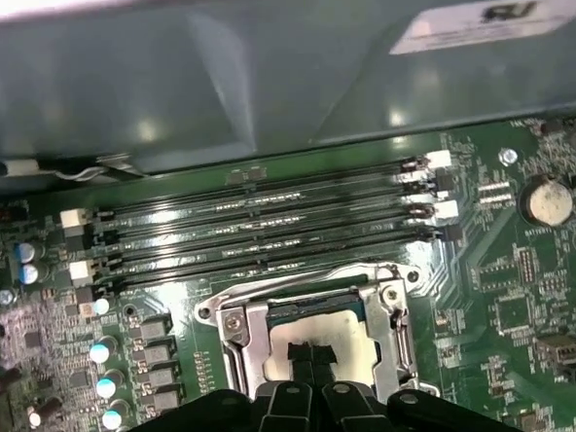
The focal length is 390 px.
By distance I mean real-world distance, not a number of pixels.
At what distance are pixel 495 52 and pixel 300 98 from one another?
42 mm

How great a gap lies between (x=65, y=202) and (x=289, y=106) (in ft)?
0.40

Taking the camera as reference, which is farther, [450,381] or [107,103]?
[450,381]

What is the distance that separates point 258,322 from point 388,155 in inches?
3.69

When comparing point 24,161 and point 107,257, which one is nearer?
point 24,161

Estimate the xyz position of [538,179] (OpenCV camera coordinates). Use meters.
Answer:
(0.115, -0.017, 0.174)

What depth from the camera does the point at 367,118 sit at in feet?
0.42

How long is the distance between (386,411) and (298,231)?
84 mm

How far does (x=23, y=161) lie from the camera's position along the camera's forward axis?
0.404 ft

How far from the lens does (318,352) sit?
0.16m

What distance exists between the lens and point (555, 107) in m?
0.17

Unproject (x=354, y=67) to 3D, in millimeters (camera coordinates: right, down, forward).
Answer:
(13, -29, 74)

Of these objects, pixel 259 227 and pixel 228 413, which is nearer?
pixel 228 413

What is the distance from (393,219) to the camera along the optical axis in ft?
0.57

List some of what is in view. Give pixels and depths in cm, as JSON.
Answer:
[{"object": "cpu", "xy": [333, 336], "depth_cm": 16.8}, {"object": "coin cell battery", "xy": [545, 198], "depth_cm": 17.2}]

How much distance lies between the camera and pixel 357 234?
0.567 ft

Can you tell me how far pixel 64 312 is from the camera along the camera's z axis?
169 mm

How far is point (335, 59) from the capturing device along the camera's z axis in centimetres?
6.9
